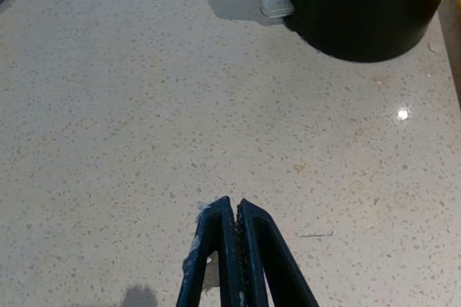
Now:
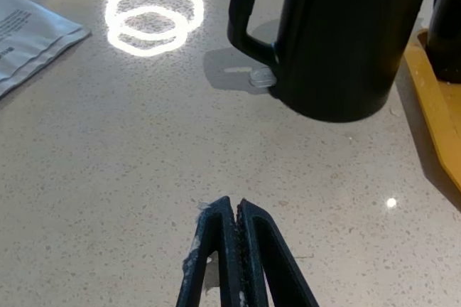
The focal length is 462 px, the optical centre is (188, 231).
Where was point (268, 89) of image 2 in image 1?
[283, 20]
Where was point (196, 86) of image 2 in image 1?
[196, 15]
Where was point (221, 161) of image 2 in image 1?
[226, 115]
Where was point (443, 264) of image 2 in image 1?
out of view
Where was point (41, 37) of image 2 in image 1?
out of view
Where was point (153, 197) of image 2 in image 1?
[148, 162]
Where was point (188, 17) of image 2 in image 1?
out of view
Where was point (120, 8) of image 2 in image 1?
out of view
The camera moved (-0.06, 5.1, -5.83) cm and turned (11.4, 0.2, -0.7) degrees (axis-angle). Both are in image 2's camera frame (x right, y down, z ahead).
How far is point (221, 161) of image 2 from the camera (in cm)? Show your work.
Same point in image 1: (226, 115)
Lens distortion: small
With the camera's turn undone = (226, 115) rotated by (-11.4, -0.2, 0.7) degrees = (224, 210)
Disparity in y = 210 - 161 = 49 px
Pixels from centre = 210 - 231 = -21 px
Depth = (focal length * move down - pixels from centre * move ahead) / disparity = (462 * 5.1 - (-21) * (-5.83)) / 49 = (2356.2 - 122.43) / 49 = 2233.77 / 49 = 45.6 cm
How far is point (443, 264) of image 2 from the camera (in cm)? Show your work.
Same point in image 1: out of view, so can't triangulate
Estimated depth ~ 39.9 cm
